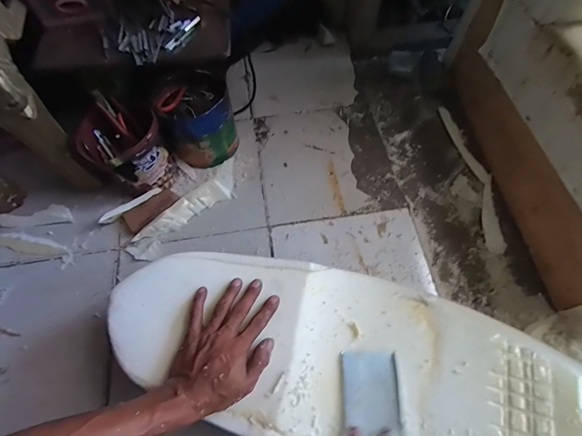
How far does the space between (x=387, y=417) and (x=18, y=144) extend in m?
0.912

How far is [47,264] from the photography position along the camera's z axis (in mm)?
645

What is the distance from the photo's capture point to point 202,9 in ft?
1.974

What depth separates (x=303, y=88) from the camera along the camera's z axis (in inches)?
33.23

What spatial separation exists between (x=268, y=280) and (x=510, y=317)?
0.445 m

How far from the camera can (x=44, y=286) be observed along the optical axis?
62.8 centimetres

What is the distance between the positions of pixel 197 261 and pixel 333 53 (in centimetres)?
69.1

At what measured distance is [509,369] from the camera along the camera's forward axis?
43.8 cm

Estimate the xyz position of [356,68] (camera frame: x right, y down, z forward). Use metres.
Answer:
(0.172, -0.397, 0.889)

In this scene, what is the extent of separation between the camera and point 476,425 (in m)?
0.419

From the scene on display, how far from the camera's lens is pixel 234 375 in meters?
0.409

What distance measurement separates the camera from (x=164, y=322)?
47.4 centimetres

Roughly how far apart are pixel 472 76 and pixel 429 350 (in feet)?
2.064

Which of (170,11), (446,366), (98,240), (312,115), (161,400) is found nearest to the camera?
(161,400)

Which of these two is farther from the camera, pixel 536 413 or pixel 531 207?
pixel 531 207

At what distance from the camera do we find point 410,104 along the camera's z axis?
2.774ft

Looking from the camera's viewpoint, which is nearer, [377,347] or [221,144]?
[377,347]

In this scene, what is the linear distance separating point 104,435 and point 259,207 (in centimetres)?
45.3

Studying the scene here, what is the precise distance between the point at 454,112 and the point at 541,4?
0.868ft

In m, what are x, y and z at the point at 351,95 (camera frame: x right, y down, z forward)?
(0.151, -0.308, 0.843)

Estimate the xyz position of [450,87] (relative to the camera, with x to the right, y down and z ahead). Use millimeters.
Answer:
(398, -324, 838)

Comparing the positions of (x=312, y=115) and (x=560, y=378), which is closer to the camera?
(x=560, y=378)

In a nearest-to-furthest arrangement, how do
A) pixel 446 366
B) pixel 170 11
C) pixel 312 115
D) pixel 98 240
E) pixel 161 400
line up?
pixel 161 400, pixel 446 366, pixel 170 11, pixel 98 240, pixel 312 115
